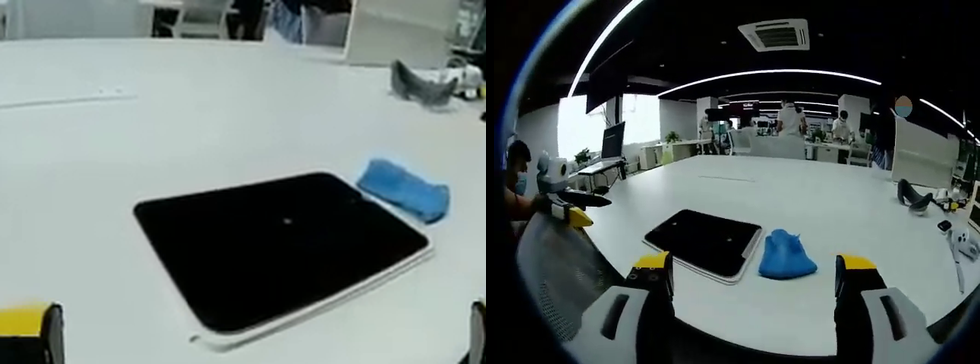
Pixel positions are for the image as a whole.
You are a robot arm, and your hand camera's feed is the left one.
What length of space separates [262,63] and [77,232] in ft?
2.874

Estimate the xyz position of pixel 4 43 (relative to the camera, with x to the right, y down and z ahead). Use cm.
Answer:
(-70.4, -38.6, 93.4)

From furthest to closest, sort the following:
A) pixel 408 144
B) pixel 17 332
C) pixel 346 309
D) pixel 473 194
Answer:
1. pixel 408 144
2. pixel 473 194
3. pixel 346 309
4. pixel 17 332

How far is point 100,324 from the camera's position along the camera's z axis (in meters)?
0.222

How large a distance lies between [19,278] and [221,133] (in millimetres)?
350

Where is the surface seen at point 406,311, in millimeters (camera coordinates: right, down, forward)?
(121, 100, 266)

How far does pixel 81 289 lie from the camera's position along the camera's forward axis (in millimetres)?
243

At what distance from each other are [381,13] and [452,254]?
1.116 m

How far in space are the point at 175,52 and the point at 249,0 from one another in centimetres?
276.8

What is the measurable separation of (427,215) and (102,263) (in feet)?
1.059

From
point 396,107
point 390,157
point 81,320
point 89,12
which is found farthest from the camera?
point 89,12

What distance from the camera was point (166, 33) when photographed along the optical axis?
319.0cm

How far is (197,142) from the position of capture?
0.495 metres

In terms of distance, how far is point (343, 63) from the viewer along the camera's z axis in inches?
50.99

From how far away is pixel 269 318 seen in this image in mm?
245

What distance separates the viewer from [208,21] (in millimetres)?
3295

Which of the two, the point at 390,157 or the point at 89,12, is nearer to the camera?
the point at 390,157

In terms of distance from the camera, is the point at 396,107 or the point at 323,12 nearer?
the point at 396,107

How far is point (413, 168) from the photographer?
0.521 m

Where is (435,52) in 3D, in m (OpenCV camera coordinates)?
(0.811, -0.537, 1.439)

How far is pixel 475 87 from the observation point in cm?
109.8

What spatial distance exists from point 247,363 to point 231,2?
3628 millimetres

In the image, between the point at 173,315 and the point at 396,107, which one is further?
the point at 396,107
